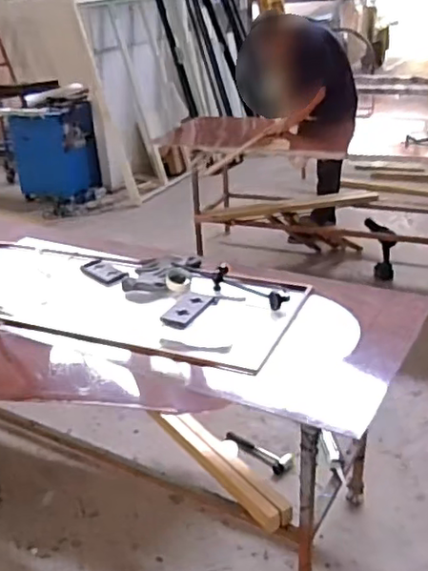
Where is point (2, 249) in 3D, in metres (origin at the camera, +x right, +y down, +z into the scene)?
(-0.809, -0.137, 2.275)

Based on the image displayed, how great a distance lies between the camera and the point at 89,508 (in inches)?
85.31

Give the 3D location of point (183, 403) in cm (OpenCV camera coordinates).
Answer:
(-13.5, 52.2, 262.7)

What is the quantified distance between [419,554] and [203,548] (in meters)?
0.701

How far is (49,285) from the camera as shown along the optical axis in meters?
2.047

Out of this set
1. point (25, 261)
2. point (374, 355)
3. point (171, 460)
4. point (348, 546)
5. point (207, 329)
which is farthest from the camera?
point (171, 460)

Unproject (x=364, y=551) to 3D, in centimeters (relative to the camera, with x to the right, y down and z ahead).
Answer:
(49.0, 86.8, 195.0)

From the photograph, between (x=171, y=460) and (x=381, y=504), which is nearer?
(x=381, y=504)

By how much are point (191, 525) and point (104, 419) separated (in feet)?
2.487

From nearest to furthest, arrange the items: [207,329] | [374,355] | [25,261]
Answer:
[374,355]
[207,329]
[25,261]

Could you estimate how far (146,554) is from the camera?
6.452 feet

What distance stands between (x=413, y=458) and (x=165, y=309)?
121.9cm

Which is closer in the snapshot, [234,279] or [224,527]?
[234,279]

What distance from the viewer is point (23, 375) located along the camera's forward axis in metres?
2.798

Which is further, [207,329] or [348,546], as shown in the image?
[348,546]

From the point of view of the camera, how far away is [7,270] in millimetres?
2160

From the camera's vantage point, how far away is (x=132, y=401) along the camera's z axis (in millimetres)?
2243

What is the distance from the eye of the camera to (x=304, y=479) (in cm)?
154.5

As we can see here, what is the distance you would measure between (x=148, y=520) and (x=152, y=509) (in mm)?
48

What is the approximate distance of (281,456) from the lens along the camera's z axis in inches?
91.62

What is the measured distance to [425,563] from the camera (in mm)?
1902

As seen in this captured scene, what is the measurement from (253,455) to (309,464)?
0.894 meters

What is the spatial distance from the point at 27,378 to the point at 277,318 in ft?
4.989
